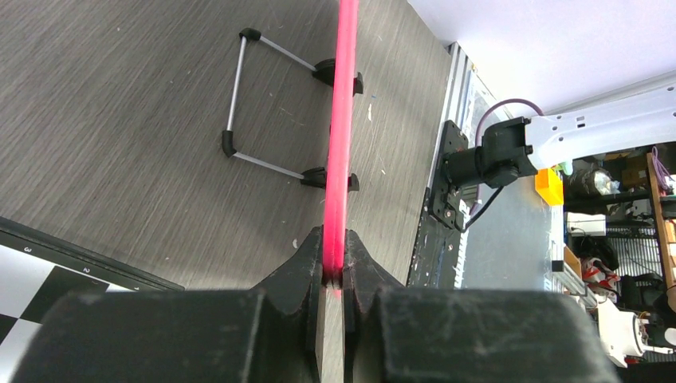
Counting only the direction the gripper points, the pink bar is ahead of the jaw tips by 2.9 centimetres.
Measured sideways from the fingers, the position of the pink bar is 0.5 centimetres to the right.
